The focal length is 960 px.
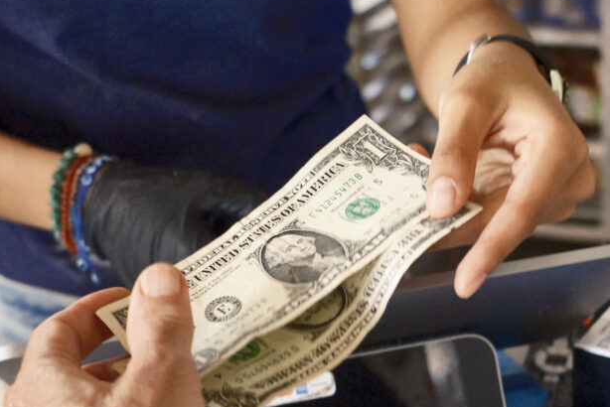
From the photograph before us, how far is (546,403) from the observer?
0.93m

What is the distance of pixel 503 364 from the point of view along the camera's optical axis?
3.10ft

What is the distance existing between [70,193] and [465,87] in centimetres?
43

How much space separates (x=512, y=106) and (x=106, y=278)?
57 centimetres

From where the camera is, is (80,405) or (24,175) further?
(24,175)

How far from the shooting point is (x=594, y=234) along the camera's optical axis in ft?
9.28

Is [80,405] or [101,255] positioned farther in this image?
[101,255]

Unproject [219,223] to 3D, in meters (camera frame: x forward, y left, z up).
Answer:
(0.94, 0.08, -0.02)

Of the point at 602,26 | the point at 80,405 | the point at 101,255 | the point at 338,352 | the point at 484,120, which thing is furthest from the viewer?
the point at 602,26

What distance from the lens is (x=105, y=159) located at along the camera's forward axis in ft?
3.38

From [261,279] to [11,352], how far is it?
0.67 feet

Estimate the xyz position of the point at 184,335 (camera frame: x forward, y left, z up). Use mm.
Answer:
(610, 76, -83)

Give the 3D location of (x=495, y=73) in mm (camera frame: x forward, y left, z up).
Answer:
(910, -181, 123)

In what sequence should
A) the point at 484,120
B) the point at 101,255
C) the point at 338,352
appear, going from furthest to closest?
the point at 101,255 → the point at 484,120 → the point at 338,352

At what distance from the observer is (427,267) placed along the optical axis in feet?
2.91

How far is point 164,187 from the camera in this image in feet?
3.07

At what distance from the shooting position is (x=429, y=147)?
331 cm

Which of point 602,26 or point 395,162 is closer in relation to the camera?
point 395,162

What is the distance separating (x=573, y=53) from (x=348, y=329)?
2301 millimetres

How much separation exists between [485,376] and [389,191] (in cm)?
19

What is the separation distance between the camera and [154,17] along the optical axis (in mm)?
1154

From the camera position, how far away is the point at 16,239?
4.16 feet

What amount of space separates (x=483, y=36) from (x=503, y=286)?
0.41 metres
